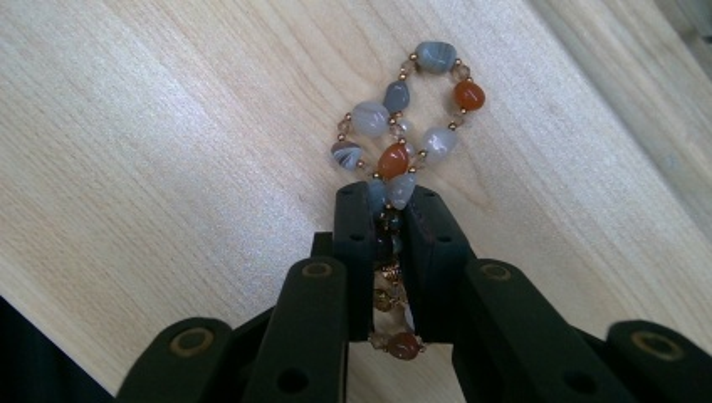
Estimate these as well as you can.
From where the picture was taken, the point at x=259, y=207 is about 110 mm away.
Along the camera's viewing axis, the point at x=98, y=172 is 109 mm out.
The z-distance from the camera to the point at x=128, y=277 is 114 mm.
Measured from the camera, the point at x=37, y=52 is 104 mm away.
A straight line from the point at x=98, y=172 to the point at x=259, y=207 would be 50 mm long.
The direct distance between the point at x=424, y=172 and the point at x=128, y=277 works out to 97 mm.
The point at x=622, y=138 has a depth from the camera of 105 mm.
